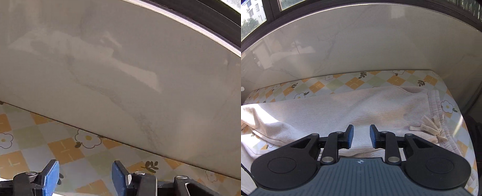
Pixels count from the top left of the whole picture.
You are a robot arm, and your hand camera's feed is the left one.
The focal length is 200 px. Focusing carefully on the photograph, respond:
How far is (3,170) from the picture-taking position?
26.9 centimetres

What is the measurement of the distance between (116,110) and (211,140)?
8.99 inches

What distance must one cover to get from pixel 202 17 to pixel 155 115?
0.21 meters

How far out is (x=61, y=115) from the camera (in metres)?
0.41

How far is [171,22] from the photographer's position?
0.28 metres

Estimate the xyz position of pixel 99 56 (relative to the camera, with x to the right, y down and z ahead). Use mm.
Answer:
(-34, -73, 333)

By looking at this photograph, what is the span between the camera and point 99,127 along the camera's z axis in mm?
412

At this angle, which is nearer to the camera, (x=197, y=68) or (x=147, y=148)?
(x=197, y=68)

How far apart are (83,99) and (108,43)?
0.12 m

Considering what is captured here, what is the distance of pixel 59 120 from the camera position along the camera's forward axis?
1.349 ft

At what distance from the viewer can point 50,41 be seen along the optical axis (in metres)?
0.33

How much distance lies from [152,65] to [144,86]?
45mm

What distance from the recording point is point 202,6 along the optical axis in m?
0.32

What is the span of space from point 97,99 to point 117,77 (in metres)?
0.07

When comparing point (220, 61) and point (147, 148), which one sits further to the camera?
point (147, 148)

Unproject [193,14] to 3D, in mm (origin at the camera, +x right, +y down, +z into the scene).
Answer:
(142, -156, 328)

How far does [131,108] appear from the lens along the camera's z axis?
382mm

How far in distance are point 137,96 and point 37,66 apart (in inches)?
7.88

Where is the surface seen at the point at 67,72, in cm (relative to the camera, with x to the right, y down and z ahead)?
(-9.8, -5.0, 35.6)

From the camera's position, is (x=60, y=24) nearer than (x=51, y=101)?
Yes

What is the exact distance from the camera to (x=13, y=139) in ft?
1.07
